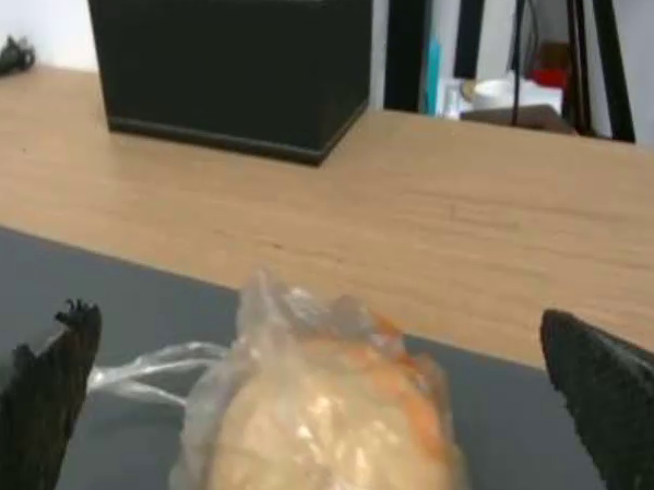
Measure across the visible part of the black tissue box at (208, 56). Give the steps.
Actual span ≈ 22.8 cm
Edge pixels: (96, 55), (370, 59)
Apparent span = sqrt((370 - 96)^2 + (59 - 55)^2) = 274 px
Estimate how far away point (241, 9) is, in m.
0.370
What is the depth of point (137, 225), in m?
0.340
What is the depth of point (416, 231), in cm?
31.1
